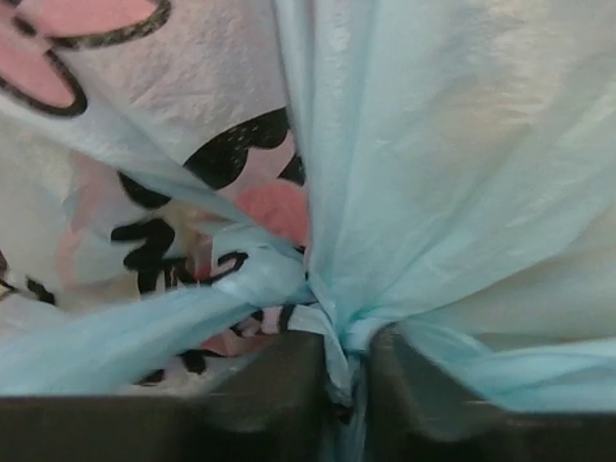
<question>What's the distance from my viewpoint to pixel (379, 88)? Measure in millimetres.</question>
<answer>Roughly 105 mm</answer>
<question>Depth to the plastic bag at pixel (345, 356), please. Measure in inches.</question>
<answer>Roughly 4.1 in</answer>
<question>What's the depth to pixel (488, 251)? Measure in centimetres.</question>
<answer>Roughly 11.1 cm</answer>
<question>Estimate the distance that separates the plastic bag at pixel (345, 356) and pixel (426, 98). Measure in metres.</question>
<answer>Roughly 0.056 m</answer>
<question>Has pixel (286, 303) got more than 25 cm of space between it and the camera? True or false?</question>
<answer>False</answer>
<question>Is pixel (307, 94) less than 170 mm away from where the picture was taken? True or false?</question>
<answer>True</answer>
